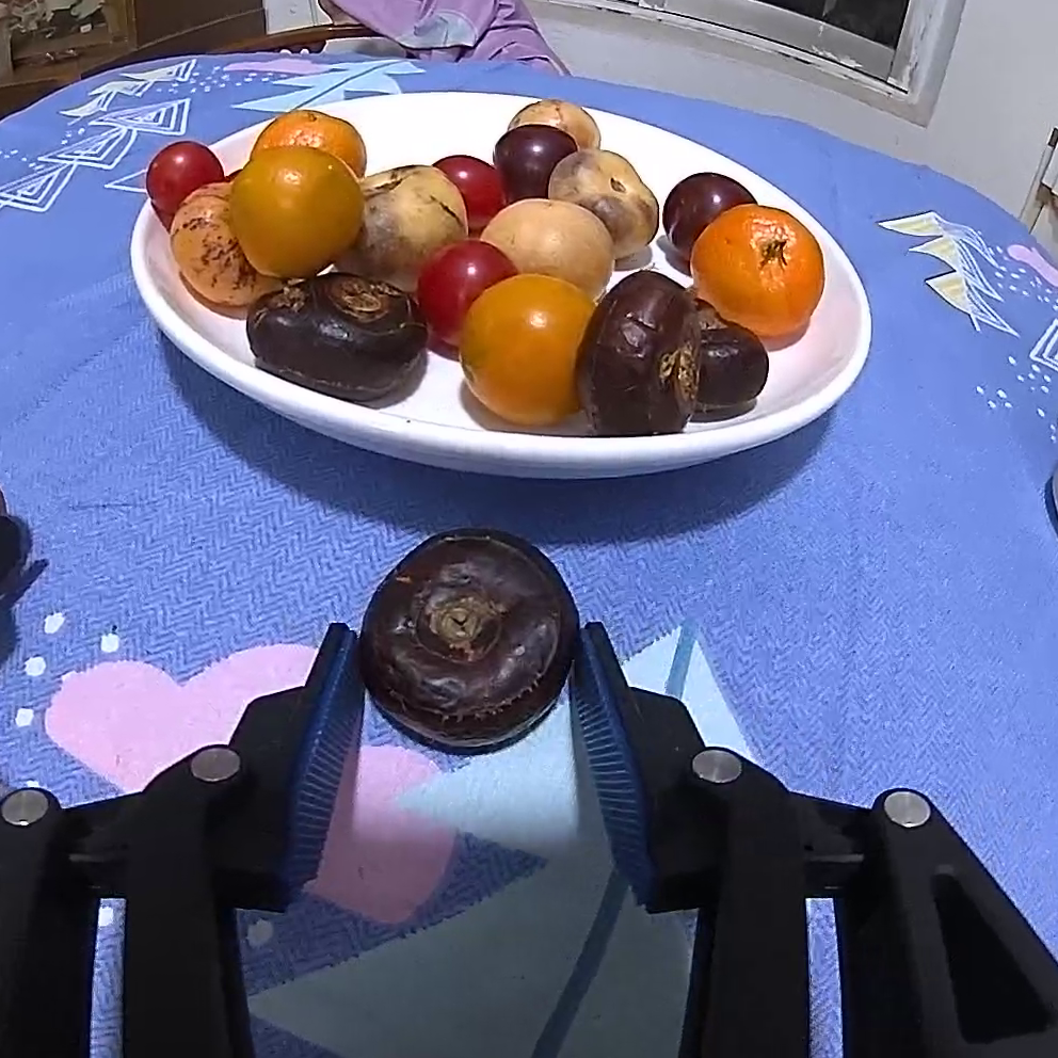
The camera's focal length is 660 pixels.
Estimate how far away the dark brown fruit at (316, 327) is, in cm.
17.1
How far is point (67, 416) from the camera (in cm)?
17.6
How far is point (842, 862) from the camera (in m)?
0.061
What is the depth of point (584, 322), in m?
0.148
